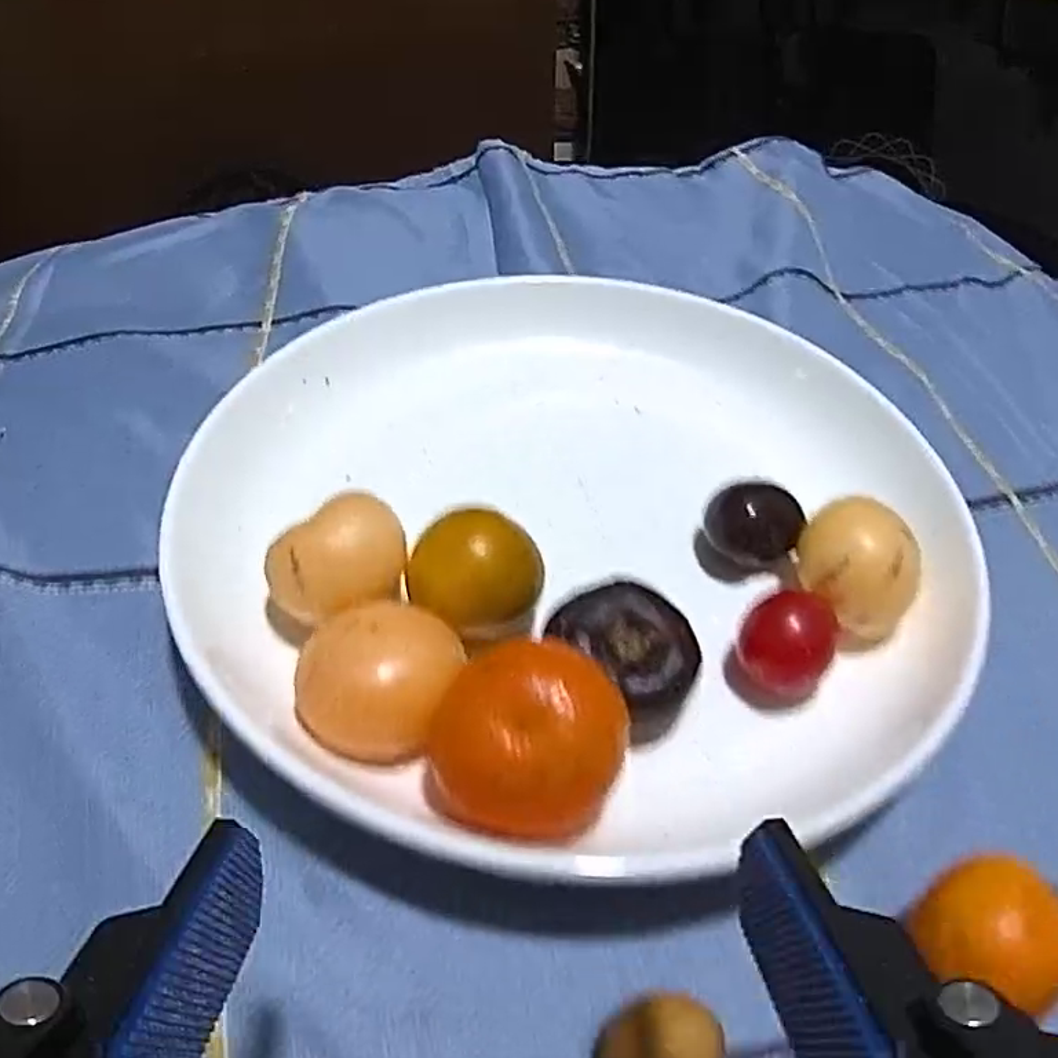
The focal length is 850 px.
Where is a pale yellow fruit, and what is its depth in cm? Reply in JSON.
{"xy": [345, 557], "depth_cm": 22.1}
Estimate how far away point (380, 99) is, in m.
1.002
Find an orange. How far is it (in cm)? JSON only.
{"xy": [528, 732], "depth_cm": 18.4}
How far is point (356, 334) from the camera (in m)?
0.311
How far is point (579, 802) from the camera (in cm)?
18.9
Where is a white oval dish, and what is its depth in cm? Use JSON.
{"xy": [582, 408], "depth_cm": 32.1}
